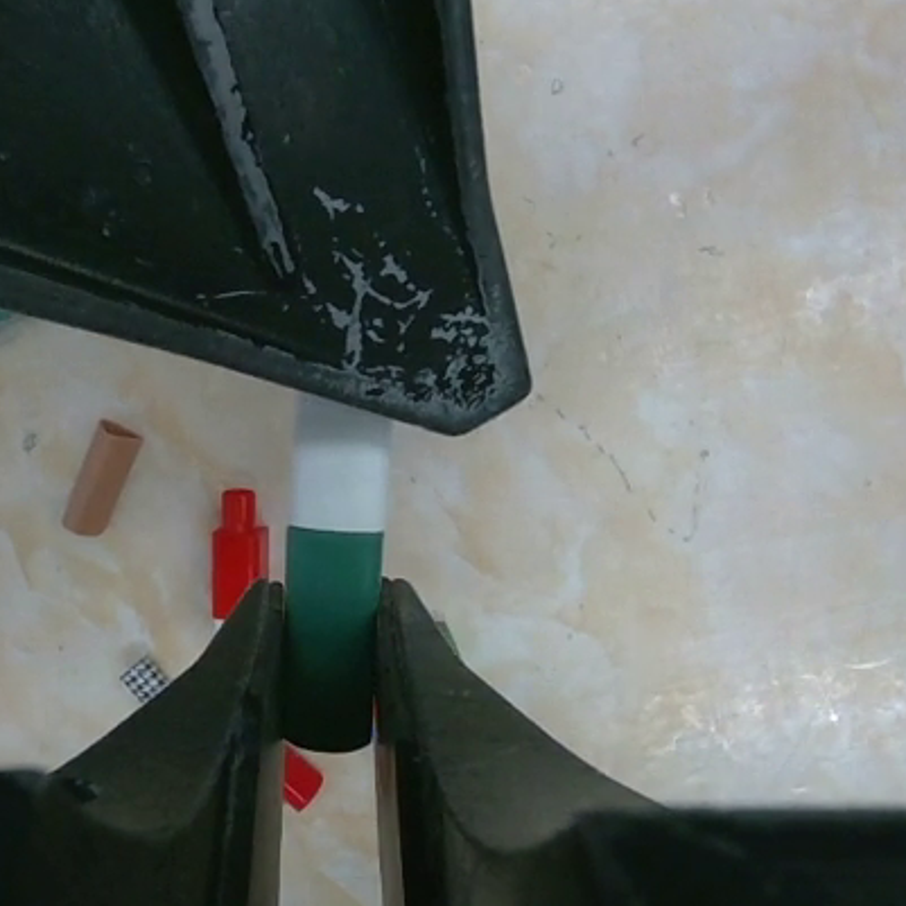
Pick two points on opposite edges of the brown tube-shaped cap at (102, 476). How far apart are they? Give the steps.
Actual size ≈ 3.3 cm
Endpoints: (79, 534), (123, 426)
Size in pixels = √((123 − 79)² + (534 − 426)²) = 117 px
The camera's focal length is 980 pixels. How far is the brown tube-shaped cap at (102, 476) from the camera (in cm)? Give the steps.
Depth = focal length × actual size / size in pixels = 980 × 3.3 / 117 = 27.6 cm
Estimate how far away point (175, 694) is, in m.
0.098
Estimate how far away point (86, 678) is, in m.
0.281
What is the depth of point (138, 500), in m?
0.268
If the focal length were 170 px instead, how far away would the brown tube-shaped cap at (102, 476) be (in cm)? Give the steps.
Depth = focal length × actual size / size in pixels = 170 × 3.3 / 117 = 4.8 cm
